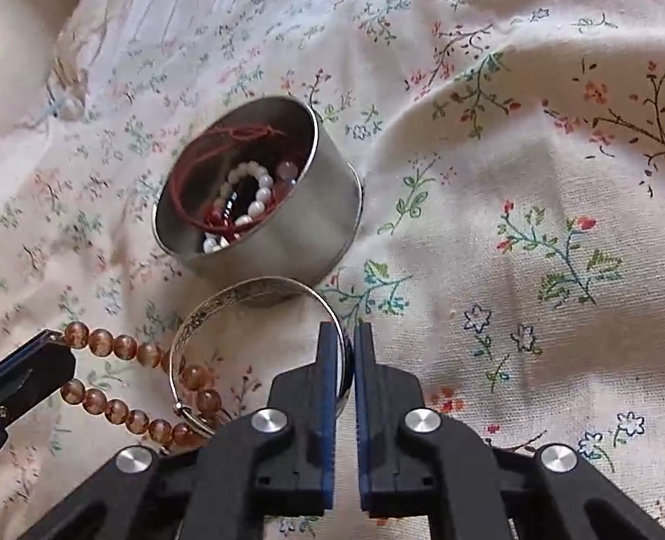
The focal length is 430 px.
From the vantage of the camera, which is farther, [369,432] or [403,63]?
[403,63]

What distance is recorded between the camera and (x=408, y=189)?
0.631 ft

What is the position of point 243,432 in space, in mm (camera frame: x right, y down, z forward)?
(-17, 32, 79)

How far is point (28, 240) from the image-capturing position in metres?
0.399

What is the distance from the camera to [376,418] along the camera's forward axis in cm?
8.6

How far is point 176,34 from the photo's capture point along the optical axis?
0.580m

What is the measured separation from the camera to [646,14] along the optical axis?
0.420 ft

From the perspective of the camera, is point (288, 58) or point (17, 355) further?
point (288, 58)

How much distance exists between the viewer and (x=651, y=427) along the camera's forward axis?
0.299ft

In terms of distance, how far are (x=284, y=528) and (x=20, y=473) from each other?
245 millimetres

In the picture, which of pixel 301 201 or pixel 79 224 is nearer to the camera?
pixel 301 201

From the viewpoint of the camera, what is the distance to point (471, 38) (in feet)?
0.612

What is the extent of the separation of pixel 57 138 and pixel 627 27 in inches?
25.77

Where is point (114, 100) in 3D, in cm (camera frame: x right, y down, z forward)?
(-32.3, -24.1, 54.1)

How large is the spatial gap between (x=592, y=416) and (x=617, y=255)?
4.9 cm

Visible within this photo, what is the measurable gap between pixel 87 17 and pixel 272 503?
2.994 feet

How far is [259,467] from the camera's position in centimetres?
7.4

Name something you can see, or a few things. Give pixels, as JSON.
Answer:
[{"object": "silver bangle", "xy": [231, 316]}]
